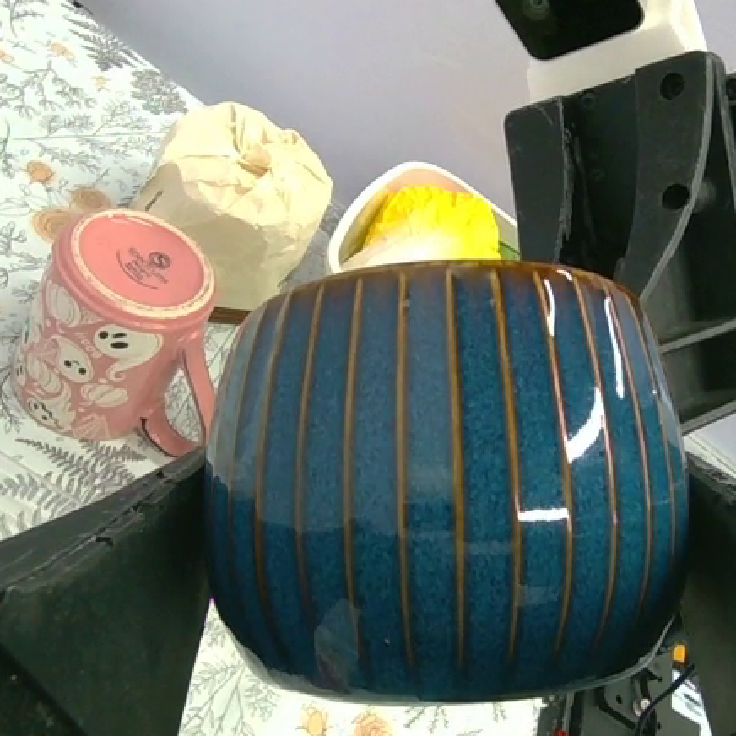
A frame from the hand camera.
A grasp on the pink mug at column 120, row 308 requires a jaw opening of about 8.9 centimeters.
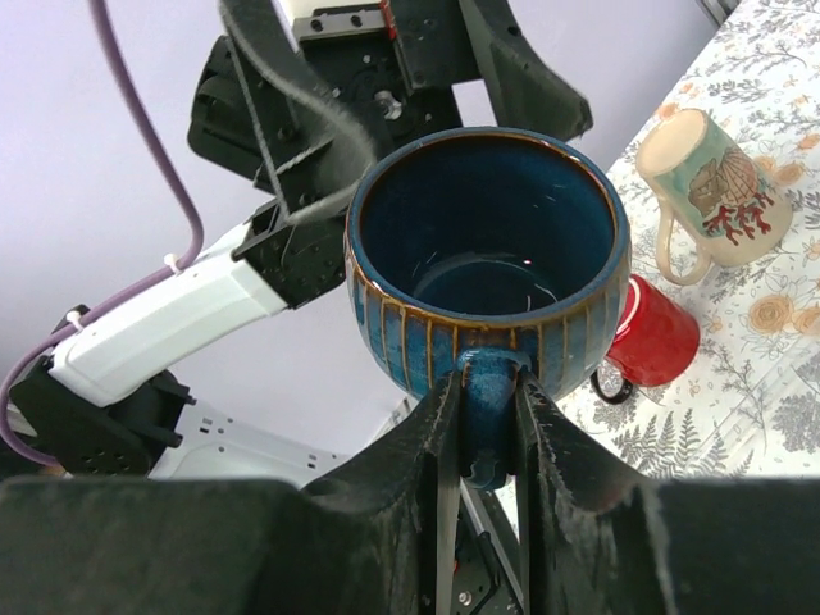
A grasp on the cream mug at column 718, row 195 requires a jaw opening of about 10.0 centimeters.
